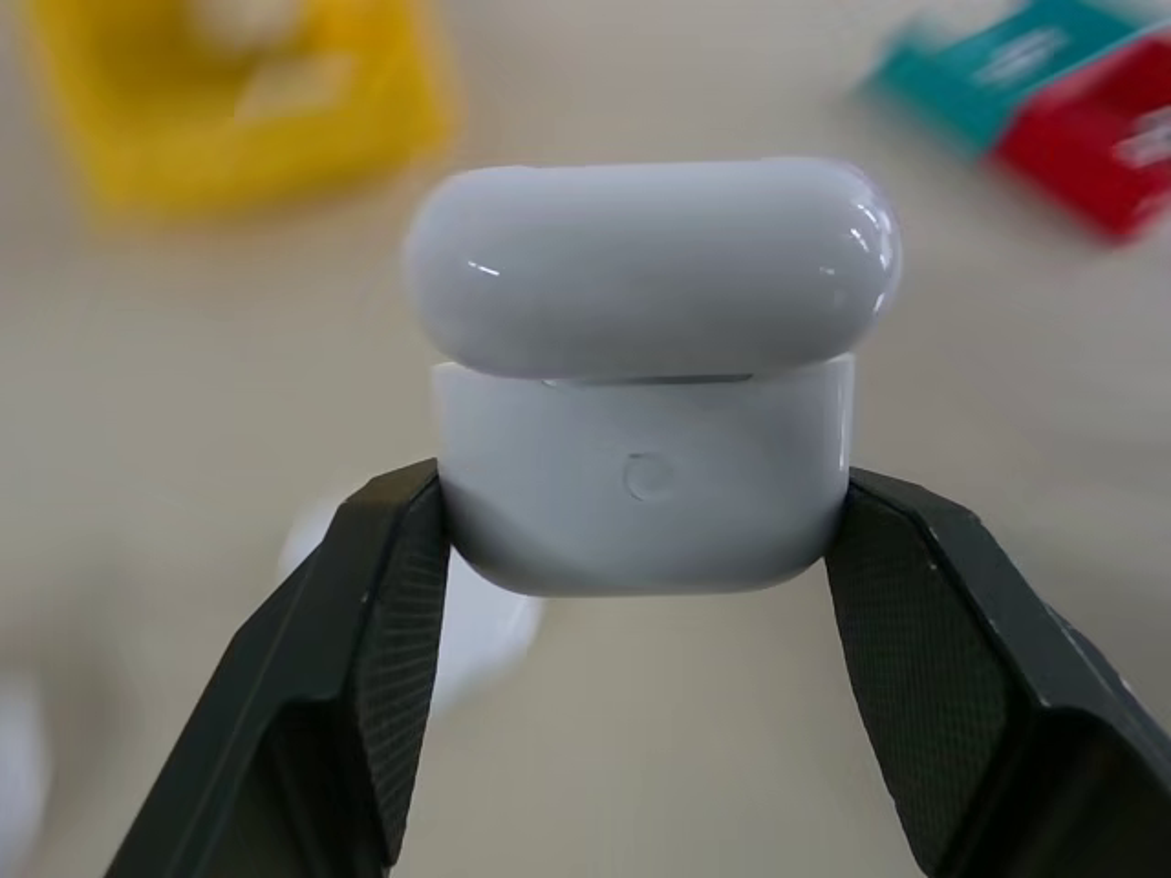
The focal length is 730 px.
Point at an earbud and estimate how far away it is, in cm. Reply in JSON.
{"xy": [648, 324], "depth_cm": 7.3}
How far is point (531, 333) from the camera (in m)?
0.07
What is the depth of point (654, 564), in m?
0.09
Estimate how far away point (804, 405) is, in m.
0.08
